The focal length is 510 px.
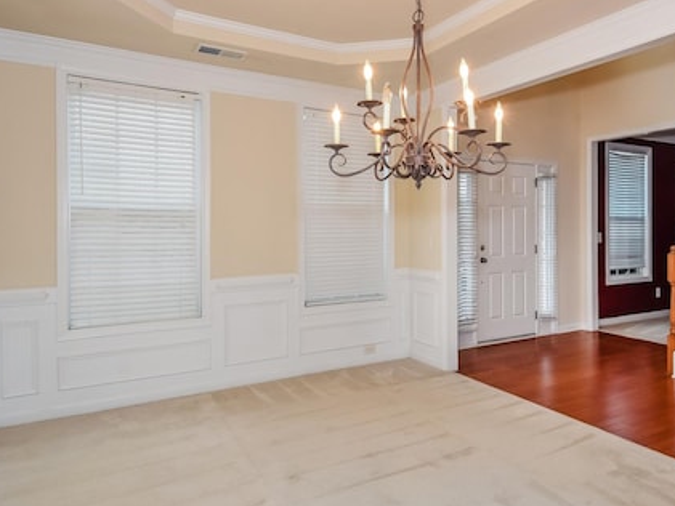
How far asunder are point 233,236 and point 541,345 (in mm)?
3542

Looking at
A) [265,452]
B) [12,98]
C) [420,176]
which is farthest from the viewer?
[12,98]

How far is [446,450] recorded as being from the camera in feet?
9.80

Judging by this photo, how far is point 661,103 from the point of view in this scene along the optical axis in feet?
17.2

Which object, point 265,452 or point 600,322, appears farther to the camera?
point 600,322

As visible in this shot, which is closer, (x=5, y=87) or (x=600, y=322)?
(x=5, y=87)

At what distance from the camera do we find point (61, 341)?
3.86 meters

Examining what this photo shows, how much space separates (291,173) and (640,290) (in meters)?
5.13

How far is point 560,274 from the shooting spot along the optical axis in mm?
5997

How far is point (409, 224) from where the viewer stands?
5126 mm

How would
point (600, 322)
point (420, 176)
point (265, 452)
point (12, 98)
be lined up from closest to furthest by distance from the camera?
point (420, 176) → point (265, 452) → point (12, 98) → point (600, 322)

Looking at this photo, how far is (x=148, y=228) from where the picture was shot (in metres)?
4.12

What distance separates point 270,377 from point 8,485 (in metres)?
2.02

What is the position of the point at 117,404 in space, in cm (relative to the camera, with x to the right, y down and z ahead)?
(-162, 113, 403)

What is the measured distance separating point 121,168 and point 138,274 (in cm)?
81

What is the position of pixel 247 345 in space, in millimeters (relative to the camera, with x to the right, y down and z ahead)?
(-749, 786, 4478)

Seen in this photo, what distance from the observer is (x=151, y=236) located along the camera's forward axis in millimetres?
4131

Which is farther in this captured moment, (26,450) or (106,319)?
(106,319)

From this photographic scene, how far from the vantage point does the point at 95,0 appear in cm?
309

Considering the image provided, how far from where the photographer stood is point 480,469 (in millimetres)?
2738

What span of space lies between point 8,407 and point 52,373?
0.31 m

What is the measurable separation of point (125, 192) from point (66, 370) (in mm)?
1349

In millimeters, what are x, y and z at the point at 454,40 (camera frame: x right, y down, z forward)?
(844, -1524, 3515)
